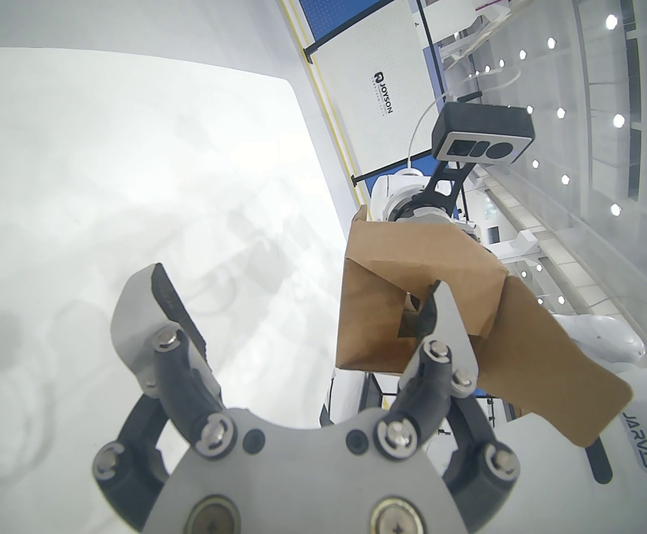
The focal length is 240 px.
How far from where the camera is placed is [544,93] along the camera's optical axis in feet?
12.61

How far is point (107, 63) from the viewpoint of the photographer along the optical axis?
21.2 cm

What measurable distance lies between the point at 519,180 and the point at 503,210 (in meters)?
0.75

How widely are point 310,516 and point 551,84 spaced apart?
6.34 m

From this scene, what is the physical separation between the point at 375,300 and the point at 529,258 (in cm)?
642.3

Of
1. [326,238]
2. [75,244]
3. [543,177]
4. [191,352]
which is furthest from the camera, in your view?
[543,177]

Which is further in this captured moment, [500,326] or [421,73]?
[421,73]

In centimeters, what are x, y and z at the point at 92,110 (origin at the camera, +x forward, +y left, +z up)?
(19.8, 19.3, 14.3)

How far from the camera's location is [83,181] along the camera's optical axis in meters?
0.19

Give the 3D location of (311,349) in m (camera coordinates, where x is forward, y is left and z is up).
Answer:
(0.467, -0.004, -0.150)

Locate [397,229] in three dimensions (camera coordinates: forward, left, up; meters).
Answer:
(0.154, -0.056, 0.027)

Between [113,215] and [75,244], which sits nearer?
[75,244]

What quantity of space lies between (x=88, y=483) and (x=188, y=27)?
173.1 centimetres

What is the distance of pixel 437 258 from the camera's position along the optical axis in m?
0.12

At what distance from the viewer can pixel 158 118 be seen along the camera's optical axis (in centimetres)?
25.6

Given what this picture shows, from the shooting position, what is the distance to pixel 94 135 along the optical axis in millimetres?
198

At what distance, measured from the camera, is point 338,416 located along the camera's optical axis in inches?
67.25

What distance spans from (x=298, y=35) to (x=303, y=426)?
3.36 m

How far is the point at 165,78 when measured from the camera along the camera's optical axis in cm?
26.9

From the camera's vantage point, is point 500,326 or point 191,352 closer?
point 191,352

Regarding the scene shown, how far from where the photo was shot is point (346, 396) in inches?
73.06

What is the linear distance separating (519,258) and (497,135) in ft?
20.39

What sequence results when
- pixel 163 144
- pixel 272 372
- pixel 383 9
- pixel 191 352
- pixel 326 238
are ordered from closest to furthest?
pixel 191 352 → pixel 163 144 → pixel 272 372 → pixel 326 238 → pixel 383 9
